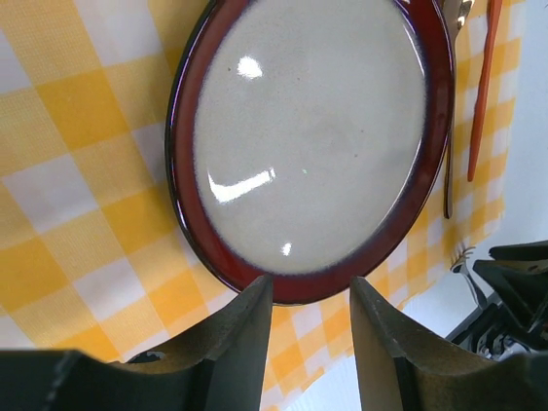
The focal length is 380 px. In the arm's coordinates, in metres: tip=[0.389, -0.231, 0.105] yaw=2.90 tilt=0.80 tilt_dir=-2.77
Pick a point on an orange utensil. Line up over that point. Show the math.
Orange utensil: pixel (492, 17)
Where the gripper would land: (219, 224)
Offset right in the picture ≈ 0.237 m
Offset up in the picture ≈ 0.106 m
Picture right, in the arm's axes = (cos(yaw), sin(yaw)) = (cos(2.90), sin(2.90)) = (-0.971, 0.239)
Picture up, in the arm's axes = (-sin(yaw), cos(yaw)) = (-0.239, -0.971)
Move = offset right × picture right + offset up × picture up = 0.237 × (-0.971, 0.239) + 0.106 × (-0.239, -0.971) = (-0.255, -0.046) m
Target = tip + move = (0.389, -0.231) + (-0.255, -0.046) = (0.134, -0.277) m
Distance to move = √((-0.255)² + (-0.046)²) = 0.259 m
Lined up before moving (within 0.02 m)? 0.259 ≥ 0.02, so no
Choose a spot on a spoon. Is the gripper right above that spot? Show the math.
Spoon: pixel (453, 17)
Where the gripper would land: (219, 224)
Offset right in the picture ≈ 0.178 m
Offset up in the picture ≈ 0.102 m
Picture right, in the arm's axes = (cos(yaw), sin(yaw)) = (cos(2.90), sin(2.90)) = (-0.971, 0.239)
Picture up, in the arm's axes = (-sin(yaw), cos(yaw)) = (-0.239, -0.971)
Move = offset right × picture right + offset up × picture up = 0.178 × (-0.971, 0.239) + 0.102 × (-0.239, -0.971) = (-0.197, -0.056) m
Target = tip + move = (0.389, -0.231) + (-0.197, -0.056) = (0.192, -0.287) m
Distance to move = √((-0.197)² + (-0.056)²) = 0.205 m
Lined up (within 0.02 m)? 0.205 ≥ 0.02, so no
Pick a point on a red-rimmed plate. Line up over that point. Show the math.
Red-rimmed plate: pixel (310, 109)
Where the gripper would land: (219, 224)
Offset right in the picture ≈ 0.060 m
Offset up in the picture ≈ 0.053 m
Picture right, in the arm's axes = (cos(yaw), sin(yaw)) = (cos(2.90), sin(2.90)) = (-0.971, 0.239)
Picture up, in the arm's axes = (-sin(yaw), cos(yaw)) = (-0.239, -0.971)
Move = offset right × picture right + offset up × picture up = 0.060 × (-0.971, 0.239) + 0.053 × (-0.239, -0.971) = (-0.071, -0.037) m
Target = tip + move = (0.389, -0.231) + (-0.071, -0.037) = (0.318, -0.268) m
Distance to move = √((-0.071)² + (-0.037)²) = 0.080 m
Lined up before moving (within 0.02 m)? 0.080 ≥ 0.02, so no
